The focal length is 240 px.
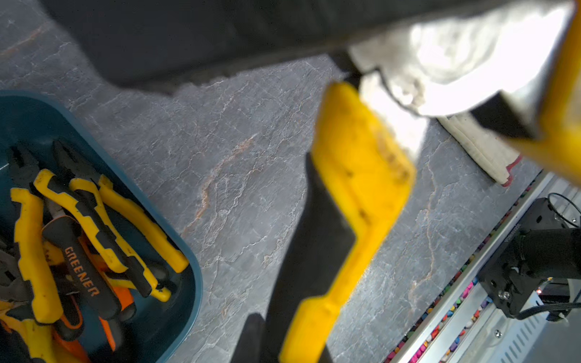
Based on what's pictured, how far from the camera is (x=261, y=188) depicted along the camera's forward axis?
29.5 centimetres

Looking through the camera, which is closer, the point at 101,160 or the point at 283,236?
the point at 101,160

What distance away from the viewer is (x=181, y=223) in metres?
0.259

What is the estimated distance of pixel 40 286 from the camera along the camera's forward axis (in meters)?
0.160

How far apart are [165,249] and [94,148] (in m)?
0.103

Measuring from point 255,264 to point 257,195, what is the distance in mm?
76

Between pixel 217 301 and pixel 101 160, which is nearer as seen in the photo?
pixel 101 160

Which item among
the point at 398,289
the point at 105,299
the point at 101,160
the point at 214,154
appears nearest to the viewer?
the point at 105,299

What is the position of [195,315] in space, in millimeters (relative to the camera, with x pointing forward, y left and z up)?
(203, 83, -110)

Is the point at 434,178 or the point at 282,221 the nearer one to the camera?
the point at 282,221

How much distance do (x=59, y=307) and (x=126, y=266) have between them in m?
0.049

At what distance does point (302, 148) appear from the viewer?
32.3cm

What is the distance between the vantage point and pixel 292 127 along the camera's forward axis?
325 mm

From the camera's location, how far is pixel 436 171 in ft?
1.245

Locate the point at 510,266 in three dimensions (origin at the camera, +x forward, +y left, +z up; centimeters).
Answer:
(36.7, -31.5, -11.6)

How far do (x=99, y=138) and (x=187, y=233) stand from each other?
5.45 inches

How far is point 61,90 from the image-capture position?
0.837ft

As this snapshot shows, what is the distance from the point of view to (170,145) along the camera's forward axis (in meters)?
0.275

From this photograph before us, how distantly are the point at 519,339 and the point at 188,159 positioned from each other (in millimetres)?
501

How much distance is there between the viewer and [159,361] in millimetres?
183

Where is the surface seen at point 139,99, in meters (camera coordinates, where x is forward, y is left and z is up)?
(0.277, 0.179, 0.090)

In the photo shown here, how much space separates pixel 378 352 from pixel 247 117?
0.312 m

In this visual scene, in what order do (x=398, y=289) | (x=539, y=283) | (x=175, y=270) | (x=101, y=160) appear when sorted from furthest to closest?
(x=539, y=283), (x=398, y=289), (x=175, y=270), (x=101, y=160)
